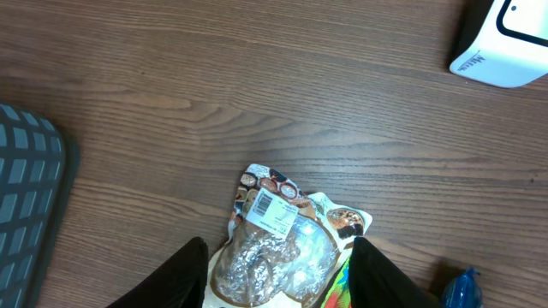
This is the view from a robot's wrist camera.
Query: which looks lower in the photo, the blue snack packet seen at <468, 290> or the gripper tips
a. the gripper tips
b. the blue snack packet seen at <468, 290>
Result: b. the blue snack packet seen at <468, 290>
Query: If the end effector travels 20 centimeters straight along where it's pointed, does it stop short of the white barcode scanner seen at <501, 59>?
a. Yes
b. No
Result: a. Yes
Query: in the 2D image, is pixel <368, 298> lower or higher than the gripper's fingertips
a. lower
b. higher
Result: a. lower
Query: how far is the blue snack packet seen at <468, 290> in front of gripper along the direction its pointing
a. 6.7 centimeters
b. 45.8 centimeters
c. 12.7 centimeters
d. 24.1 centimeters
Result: c. 12.7 centimeters
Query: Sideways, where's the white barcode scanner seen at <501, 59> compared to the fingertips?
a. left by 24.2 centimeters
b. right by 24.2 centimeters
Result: b. right by 24.2 centimeters
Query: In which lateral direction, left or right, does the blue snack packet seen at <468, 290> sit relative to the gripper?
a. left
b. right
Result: b. right
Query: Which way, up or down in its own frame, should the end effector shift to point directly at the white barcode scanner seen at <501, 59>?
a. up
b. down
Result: a. up
